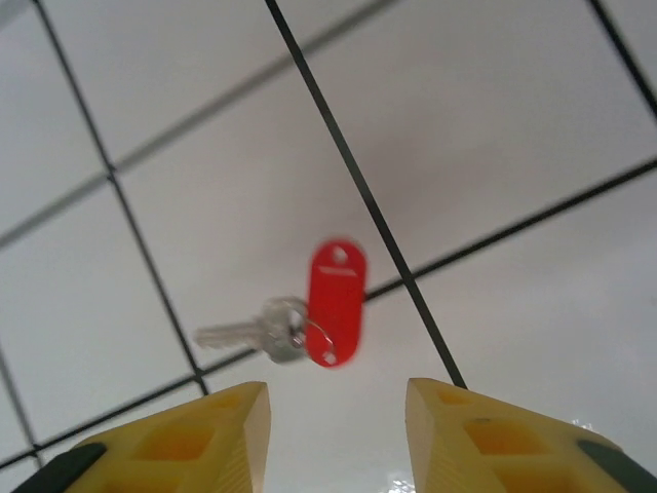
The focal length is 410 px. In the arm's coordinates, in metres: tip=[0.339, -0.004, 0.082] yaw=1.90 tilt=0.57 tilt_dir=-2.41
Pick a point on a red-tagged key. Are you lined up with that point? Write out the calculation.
Red-tagged key: pixel (338, 302)
Going straight down, the gripper lands at: (377, 347)
Offset right in the image: about -0.014 m
Offset up in the image: about 0.018 m
Image right, in the arm's axes = (cos(yaw), sin(yaw)) = (cos(1.90), sin(1.90)) = (-0.323, 0.946)
Image up, in the arm's axes = (-sin(yaw), cos(yaw)) = (-0.946, -0.323)
Move = offset right * image right + offset up * image up = -0.014 * (-0.323, 0.946) + 0.018 * (-0.946, -0.323) = (-0.013, -0.019) m
Goal = tip + move = (0.339, -0.004) + (-0.013, -0.019) = (0.326, -0.023) m
Length of the move = sqrt((-0.013)^2 + (-0.019)^2) = 0.023 m
Lined up (within 0.02 m)? 0.023 >= 0.02, so no
